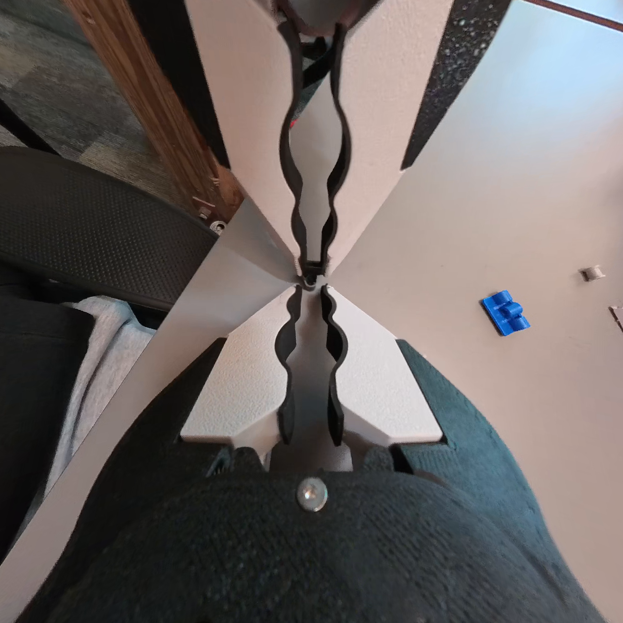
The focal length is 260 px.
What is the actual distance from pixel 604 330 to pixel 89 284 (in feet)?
1.10

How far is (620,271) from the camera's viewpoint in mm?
165

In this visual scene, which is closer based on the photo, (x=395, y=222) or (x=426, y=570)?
(x=426, y=570)

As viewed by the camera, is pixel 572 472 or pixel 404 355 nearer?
pixel 404 355

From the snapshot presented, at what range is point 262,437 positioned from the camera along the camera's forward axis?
0.227ft

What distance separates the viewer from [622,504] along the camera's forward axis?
0.13 meters

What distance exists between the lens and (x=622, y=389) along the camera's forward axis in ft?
0.48

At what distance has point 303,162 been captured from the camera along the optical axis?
0.595 feet

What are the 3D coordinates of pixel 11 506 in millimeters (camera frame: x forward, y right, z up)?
(154, -176, -115)

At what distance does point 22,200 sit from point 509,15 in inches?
17.34

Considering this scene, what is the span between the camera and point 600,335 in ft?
0.50

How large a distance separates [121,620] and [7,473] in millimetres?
199

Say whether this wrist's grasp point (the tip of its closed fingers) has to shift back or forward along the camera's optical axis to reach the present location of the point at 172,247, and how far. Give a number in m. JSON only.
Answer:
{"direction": "forward", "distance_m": 0.047}

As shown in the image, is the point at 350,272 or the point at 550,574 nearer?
the point at 550,574

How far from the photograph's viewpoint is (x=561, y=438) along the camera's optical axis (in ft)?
0.45

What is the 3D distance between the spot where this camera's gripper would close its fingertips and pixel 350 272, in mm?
27

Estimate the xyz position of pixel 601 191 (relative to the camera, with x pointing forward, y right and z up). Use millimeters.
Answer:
(182, 202, 83)

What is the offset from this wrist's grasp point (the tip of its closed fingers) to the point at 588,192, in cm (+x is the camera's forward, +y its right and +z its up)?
(2.9, 19.2, 6.8)

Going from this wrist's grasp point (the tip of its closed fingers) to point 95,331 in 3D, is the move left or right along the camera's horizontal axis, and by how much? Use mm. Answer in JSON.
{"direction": "left", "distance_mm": 179}

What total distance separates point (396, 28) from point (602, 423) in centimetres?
20.2

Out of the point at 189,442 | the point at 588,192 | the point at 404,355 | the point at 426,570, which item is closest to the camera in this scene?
the point at 426,570

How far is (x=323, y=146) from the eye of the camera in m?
0.19

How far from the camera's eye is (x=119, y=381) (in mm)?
214

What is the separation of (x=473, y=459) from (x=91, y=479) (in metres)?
0.16

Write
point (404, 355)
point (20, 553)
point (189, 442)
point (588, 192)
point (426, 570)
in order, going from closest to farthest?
point (426, 570)
point (189, 442)
point (404, 355)
point (20, 553)
point (588, 192)

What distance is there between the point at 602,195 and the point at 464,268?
120mm

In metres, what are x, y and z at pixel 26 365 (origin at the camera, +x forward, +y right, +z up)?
(0.169, -0.184, -0.035)
